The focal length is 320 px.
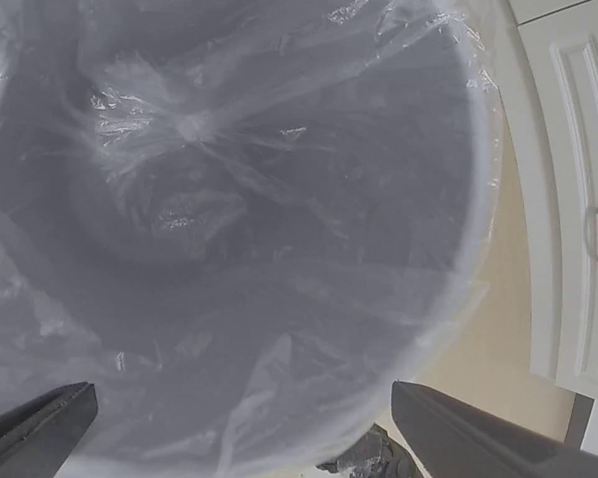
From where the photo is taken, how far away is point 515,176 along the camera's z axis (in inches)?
24.29

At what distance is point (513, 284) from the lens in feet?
2.095

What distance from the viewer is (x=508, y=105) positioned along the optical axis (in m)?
0.580

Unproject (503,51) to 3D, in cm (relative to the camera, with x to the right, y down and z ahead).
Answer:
(41.1, -35.2, 53.4)

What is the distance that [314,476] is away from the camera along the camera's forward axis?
344mm

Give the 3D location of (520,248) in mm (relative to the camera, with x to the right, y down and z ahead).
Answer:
(481, 23, 646)

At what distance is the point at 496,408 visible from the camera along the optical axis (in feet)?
2.237

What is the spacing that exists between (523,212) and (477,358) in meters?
0.317

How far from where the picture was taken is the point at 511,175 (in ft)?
1.997

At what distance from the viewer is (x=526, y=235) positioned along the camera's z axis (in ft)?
2.147

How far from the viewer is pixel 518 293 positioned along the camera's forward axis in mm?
656

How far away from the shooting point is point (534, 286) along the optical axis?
0.681m

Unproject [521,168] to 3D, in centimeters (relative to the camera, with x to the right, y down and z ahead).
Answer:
(47.0, -14.1, 61.6)
